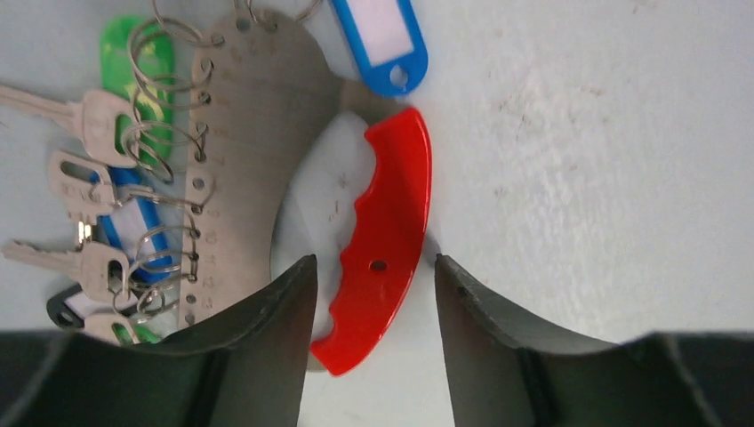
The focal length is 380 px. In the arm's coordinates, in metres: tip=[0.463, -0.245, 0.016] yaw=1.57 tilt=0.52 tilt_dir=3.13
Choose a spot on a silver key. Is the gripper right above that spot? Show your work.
Silver key: at (87, 117)
Spot straight below the gripper: (375, 262)
Gap right in the picture ≈ -0.098 m
Gap up in the picture ≈ 0.056 m
Picture right, in the arm's axes = (cos(yaw), sin(yaw)) = (cos(1.57), sin(1.57)) = (0.001, 1.000)
Picture up, in the arm's axes = (-sin(yaw), cos(yaw)) = (-1.000, 0.001)
Move = gap right × picture right + gap up × picture up = -0.098 × (0.001, 1.000) + 0.056 × (-1.000, 0.001) = (-0.056, -0.098) m
Target = tip + move = (0.463, -0.245) + (-0.056, -0.098) = (0.407, -0.343) m
Distance to move = √((-0.056)² + (-0.098)²) = 0.113 m
Lined up (within 0.02 m)? 0.113 ≥ 0.02, so no
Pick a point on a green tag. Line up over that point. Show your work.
Green tag: at (156, 60)
Spot straight below the gripper: (375, 262)
Gap right in the picture ≈ -0.070 m
Gap up in the picture ≈ 0.075 m
Picture right, in the arm's axes = (cos(yaw), sin(yaw)) = (cos(1.57), sin(1.57)) = (0.001, 1.000)
Picture up, in the arm's axes = (-sin(yaw), cos(yaw)) = (-1.000, 0.001)
Move = gap right × picture right + gap up × picture up = -0.070 × (0.001, 1.000) + 0.075 × (-1.000, 0.001) = (-0.075, -0.070) m
Target = tip + move = (0.463, -0.245) + (-0.075, -0.070) = (0.388, -0.315) m
Distance to move = √((-0.075)² + (-0.070)²) = 0.103 m
Lined up already (within 0.02 m)? 0.103 ≥ 0.02, so no
